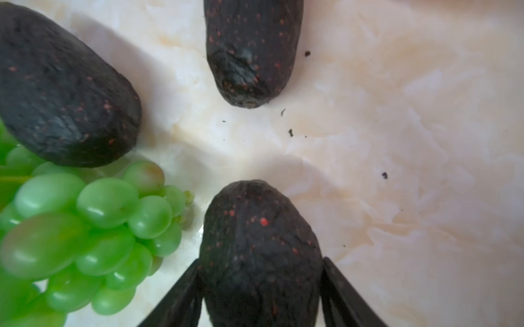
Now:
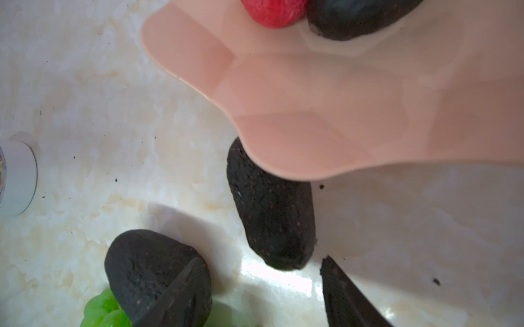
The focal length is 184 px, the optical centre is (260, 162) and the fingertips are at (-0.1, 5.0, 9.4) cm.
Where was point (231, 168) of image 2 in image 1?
out of view
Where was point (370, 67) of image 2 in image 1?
out of view
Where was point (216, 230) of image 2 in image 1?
[165, 71]
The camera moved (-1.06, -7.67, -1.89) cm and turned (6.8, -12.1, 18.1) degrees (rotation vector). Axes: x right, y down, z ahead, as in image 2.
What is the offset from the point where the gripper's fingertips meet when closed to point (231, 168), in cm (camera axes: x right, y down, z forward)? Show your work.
In image 1: out of view, so can't triangulate
Estimated depth ~ 10.9 cm
Right of the camera = (x - centre x) * depth / focal length = (231 - 260) * 10.9 / 184 = -1.7 cm
Down from the camera = (y - centre y) * depth / focal length = (168 - 162) * 10.9 / 184 = 0.4 cm
Offset = (right, down, depth) - fingertips = (-1.7, 0.4, 10.9) - (-0.1, 5.0, 9.4) = (-1.6, -4.6, 1.5) cm
Between the fingers? no
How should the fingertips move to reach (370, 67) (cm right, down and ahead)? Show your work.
In image 1: out of view, so can't triangulate
Estimated depth ~ 12.1 cm
Right of the camera ~ 7.3 cm
Down from the camera ~ -5.9 cm
Offset = (right, down, depth) - fingertips = (7.3, -5.9, 12.1) - (-0.1, 5.0, 9.4) = (7.4, -10.9, 2.7) cm
Between the fingers? no
